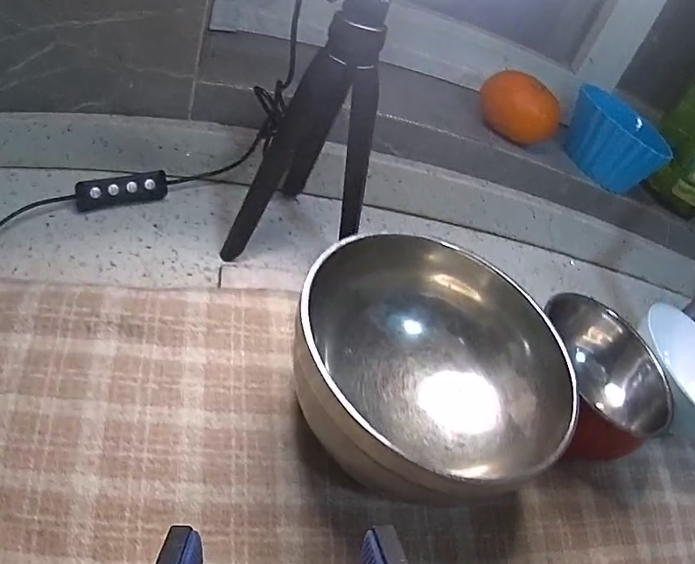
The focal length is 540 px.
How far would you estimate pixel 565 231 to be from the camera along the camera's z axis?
1.680ft

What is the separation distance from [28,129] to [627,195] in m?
0.551

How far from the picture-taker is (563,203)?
50.2cm

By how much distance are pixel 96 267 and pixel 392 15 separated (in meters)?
0.349

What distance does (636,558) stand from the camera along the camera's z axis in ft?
0.911

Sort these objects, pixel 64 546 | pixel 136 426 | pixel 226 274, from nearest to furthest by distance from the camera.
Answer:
pixel 64 546, pixel 136 426, pixel 226 274

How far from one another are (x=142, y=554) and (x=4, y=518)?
66mm

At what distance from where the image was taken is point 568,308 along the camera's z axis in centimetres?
33.7

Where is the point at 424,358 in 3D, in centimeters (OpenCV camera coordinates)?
(4.2, 4.0, 28.5)

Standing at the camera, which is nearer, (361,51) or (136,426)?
(136,426)

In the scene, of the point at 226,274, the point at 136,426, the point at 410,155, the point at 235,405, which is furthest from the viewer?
the point at 410,155

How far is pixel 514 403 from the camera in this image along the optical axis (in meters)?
0.276

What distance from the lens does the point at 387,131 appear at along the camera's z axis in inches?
16.98

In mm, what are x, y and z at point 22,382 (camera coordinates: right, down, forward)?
(-161, 44, 230)

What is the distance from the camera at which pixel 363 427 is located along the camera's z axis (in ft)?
0.631

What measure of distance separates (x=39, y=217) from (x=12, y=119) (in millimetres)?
90

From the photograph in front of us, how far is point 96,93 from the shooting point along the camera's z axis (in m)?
0.363

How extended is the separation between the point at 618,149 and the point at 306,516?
42.5cm

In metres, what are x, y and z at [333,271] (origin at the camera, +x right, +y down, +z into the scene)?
(-0.006, -0.005, 0.259)

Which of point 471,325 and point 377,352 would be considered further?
point 471,325

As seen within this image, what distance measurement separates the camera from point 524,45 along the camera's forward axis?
515 millimetres

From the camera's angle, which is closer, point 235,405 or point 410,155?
point 235,405

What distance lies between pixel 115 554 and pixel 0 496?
0.061 meters
